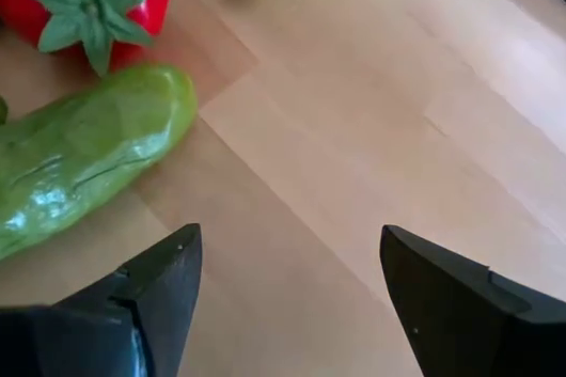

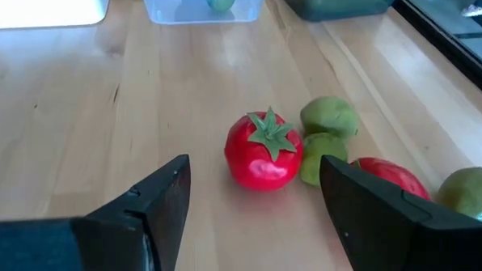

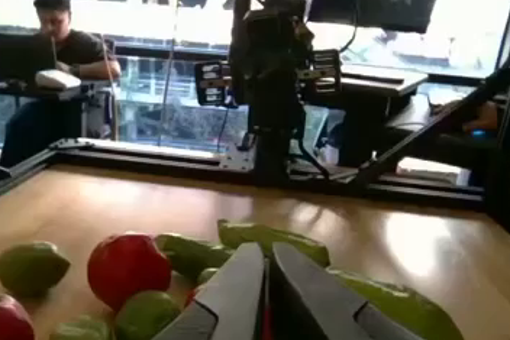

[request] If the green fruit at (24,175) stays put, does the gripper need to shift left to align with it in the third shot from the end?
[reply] yes
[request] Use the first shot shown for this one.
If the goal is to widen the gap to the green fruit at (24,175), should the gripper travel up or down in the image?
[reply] down
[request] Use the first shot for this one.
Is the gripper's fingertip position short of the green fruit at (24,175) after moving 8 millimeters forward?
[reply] yes
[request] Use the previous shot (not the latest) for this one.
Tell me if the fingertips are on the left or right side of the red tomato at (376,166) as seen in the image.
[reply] left
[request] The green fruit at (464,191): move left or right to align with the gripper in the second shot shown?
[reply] left
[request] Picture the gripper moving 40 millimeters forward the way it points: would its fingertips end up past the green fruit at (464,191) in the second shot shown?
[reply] no
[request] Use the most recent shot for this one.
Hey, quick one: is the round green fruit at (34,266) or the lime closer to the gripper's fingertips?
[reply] the lime
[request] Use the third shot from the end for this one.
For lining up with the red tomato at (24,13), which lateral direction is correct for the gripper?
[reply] left
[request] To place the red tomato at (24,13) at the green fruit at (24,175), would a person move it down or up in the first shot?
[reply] down
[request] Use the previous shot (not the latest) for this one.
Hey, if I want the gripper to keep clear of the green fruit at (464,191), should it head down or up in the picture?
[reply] up
